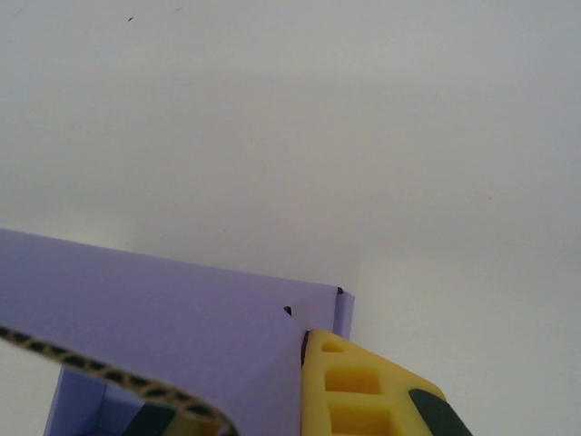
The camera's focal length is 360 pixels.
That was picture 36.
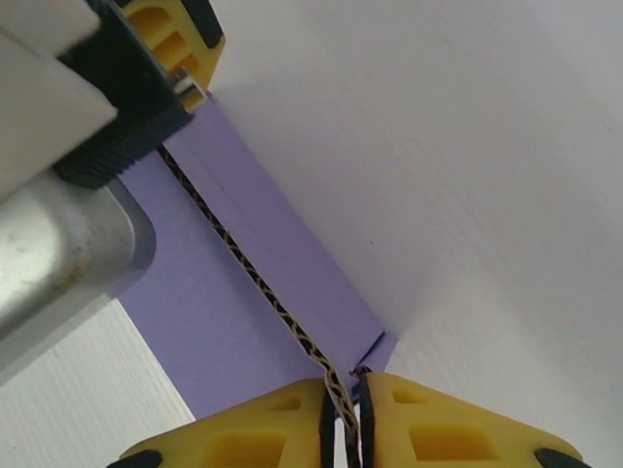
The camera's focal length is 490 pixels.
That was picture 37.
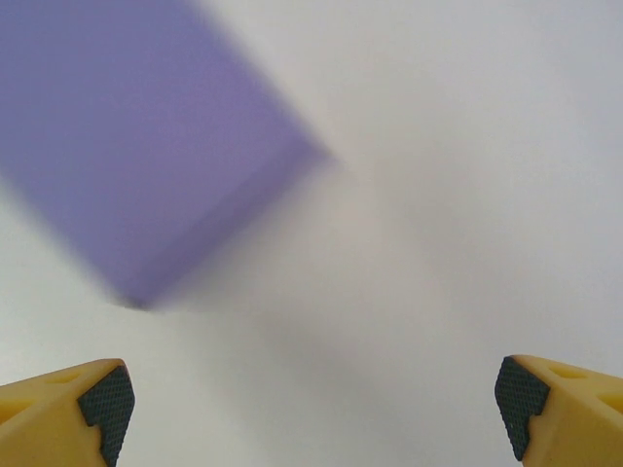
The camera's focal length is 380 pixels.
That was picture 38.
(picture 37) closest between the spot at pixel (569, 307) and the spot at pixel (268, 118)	The spot at pixel (569, 307)
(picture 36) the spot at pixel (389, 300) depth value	22.2cm
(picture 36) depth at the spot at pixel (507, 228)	23.3cm
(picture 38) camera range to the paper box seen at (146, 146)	18.6cm
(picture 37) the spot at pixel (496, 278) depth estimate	20.5cm
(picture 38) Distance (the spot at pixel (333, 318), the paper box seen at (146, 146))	12.9cm
